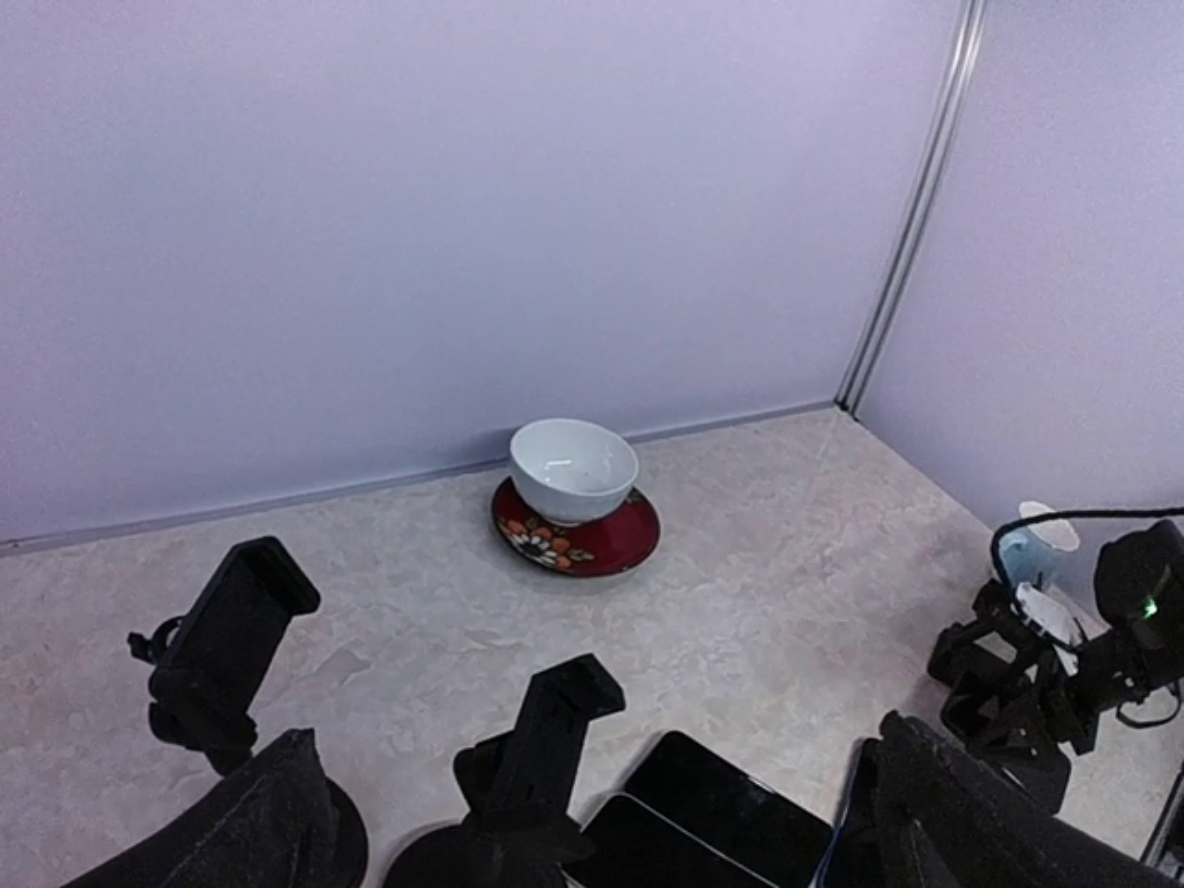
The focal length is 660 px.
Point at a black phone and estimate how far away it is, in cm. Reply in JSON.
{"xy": [685, 781], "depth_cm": 40.5}
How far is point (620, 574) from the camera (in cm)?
57.4
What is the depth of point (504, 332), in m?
0.63
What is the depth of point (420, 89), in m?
0.46
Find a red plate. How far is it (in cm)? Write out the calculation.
Pixel: (605, 546)
Opposite edges: (494, 522), (658, 537)
Size in pixels = √((658 - 494)² + (537 - 522)²) = 165 px
Real size ≈ 15.2 cm
Distance from the camera = focal length × real size / size in pixels = 660 × 15.2 / 165 = 60.8 cm
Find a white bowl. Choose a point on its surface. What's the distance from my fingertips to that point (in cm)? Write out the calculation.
Where the fingertips would meet: at (601, 768), depth ≈ 9.4 cm
White bowl: at (581, 467), depth ≈ 63.7 cm
Forward = object depth - fingertip depth = 63.7 - 9.4 = 54.3 cm
Right of the fingertips ≈ -1.3 cm
Down from the fingertips ≈ -2.9 cm
Distance = √(forward² + right² + down²) = √(54.3² + (-1.3)² + (-2.9)²) = 54.4 cm
